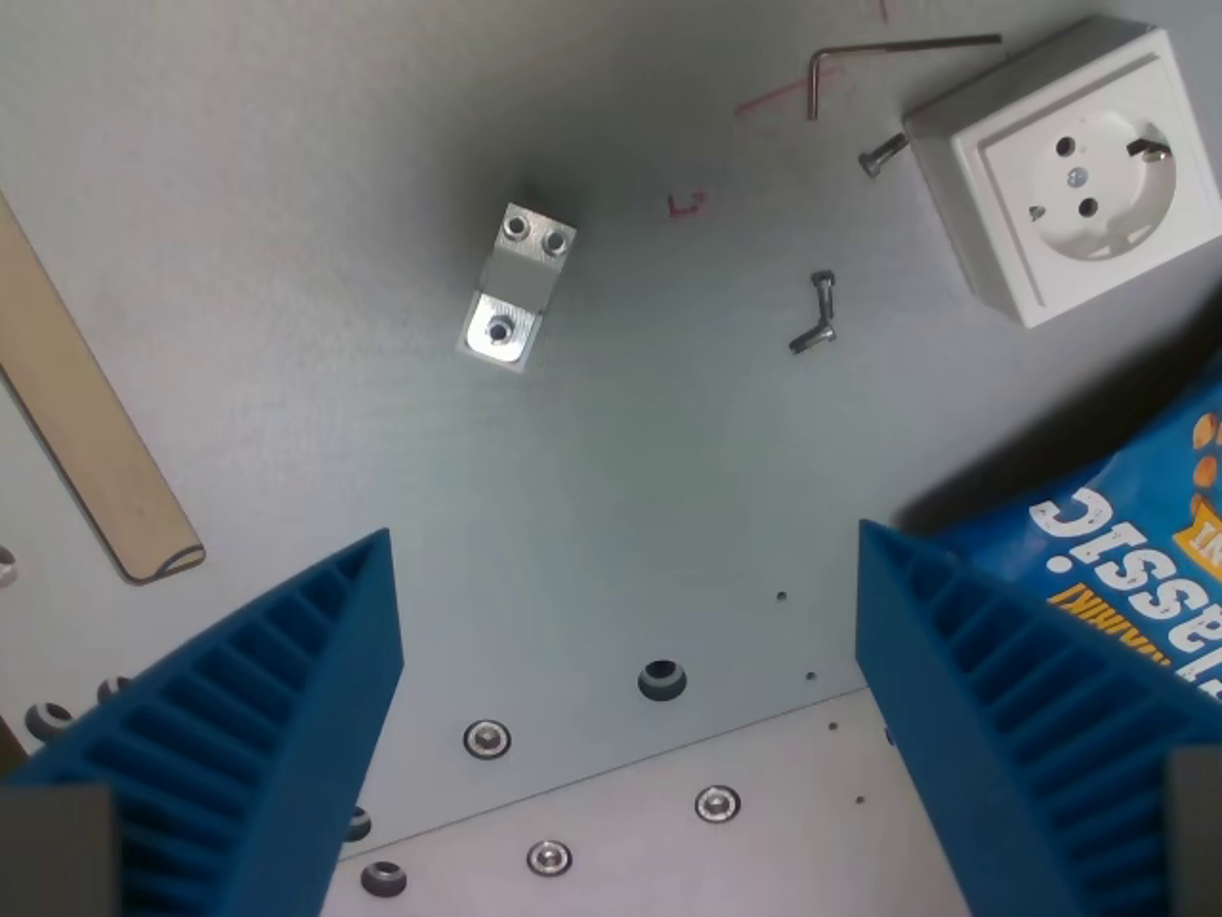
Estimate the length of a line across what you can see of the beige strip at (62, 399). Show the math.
Real span ≈ 3.7 cm
Edges: (28, 419), (104, 375)
Apparent span = √((104 − 28)² + (419 − 375)²) = 88 px
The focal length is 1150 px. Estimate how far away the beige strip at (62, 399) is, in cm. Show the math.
Distance = focal length × real span / apparent span = 1150 × 3.7 / 88 = 48.4 cm
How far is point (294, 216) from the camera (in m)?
0.430
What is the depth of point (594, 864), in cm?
57.6
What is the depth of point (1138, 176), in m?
0.395
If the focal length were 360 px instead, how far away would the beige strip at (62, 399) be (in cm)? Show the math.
Distance = focal length × real span / apparent span = 360 × 3.7 / 88 = 15.1 cm
